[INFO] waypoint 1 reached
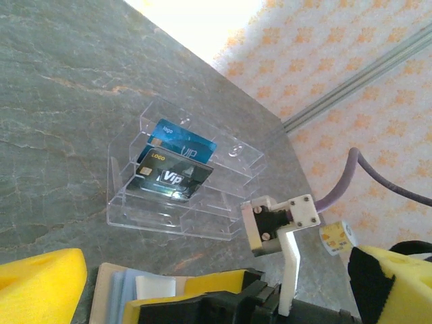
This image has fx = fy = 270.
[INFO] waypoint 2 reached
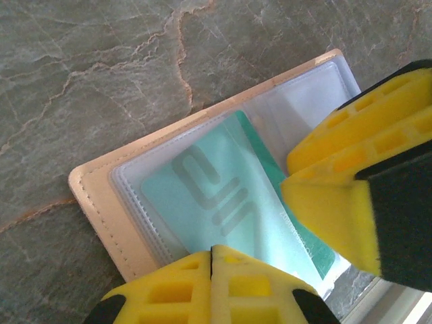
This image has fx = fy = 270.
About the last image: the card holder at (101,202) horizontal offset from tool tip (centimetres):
left: 3.9
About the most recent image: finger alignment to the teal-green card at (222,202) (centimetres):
right: 0.3 and up: 1.2
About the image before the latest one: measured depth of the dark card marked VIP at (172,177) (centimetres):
29.6
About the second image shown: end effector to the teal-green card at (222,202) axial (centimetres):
1.8
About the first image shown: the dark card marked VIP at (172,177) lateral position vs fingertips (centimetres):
left: 4.9
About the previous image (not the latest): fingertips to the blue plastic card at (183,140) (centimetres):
21.1
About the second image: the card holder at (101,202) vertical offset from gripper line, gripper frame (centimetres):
up: 2.1
